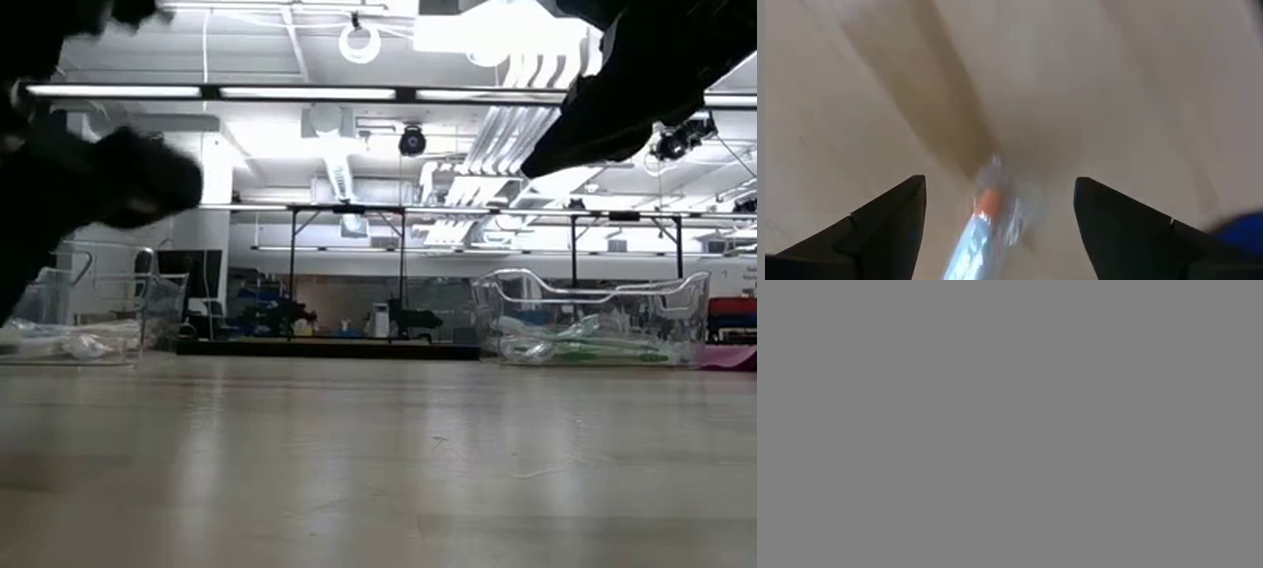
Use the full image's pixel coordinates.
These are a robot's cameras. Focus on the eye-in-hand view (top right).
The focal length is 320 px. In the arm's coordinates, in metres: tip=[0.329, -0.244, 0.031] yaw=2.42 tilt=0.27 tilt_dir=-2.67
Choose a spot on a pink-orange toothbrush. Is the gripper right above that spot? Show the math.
Pink-orange toothbrush: at (986, 220)
Where the gripper would land: (994, 186)
Gap right in the picture ≈ -0.004 m
Gap up in the picture ≈ -0.013 m
Picture right, in the arm's axes = (cos(yaw), sin(yaw)) = (cos(2.42), sin(2.42)) = (-0.751, 0.661)
Picture up, in the arm's axes = (-sin(yaw), cos(yaw)) = (-0.661, -0.751)
Move = gap right * picture right + gap up * picture up = -0.004 * (-0.751, 0.661) + (-0.013) * (-0.661, -0.751) = (0.012, 0.007) m
Goal = tip + move = (0.329, -0.244) + (0.012, 0.007) = (0.341, -0.237) m
Distance to move = sqrt(0.012^2 + 0.007^2) = 0.014 m
Lined up (within 0.02 m)? 0.014 < 0.02, so yes
